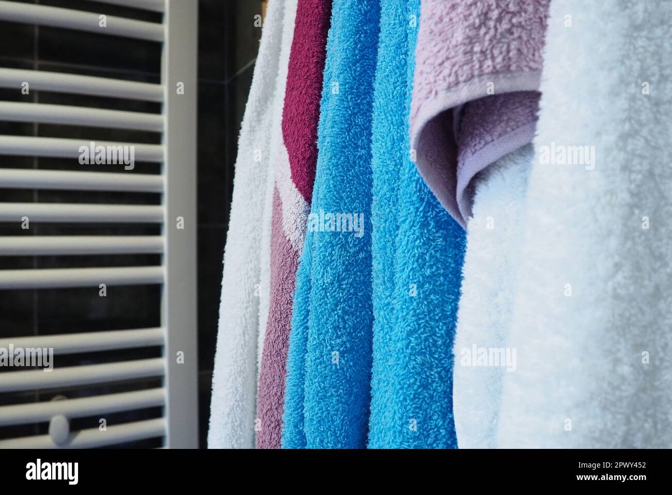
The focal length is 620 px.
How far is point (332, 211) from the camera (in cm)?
91.4
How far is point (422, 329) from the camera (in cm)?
78.3
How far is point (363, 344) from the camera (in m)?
0.92
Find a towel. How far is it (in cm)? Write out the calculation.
Position in the image: (488, 295)
Endpoints: (469, 446), (506, 155)
Size in pixels = sqrt((506 - 469)^2 + (446 - 155)^2) = 293 px
Physical size: about 33.0 cm
Distance from the camera = focal length * physical size / size in pixels = 620 * 33.0 / 293 = 69.8 cm
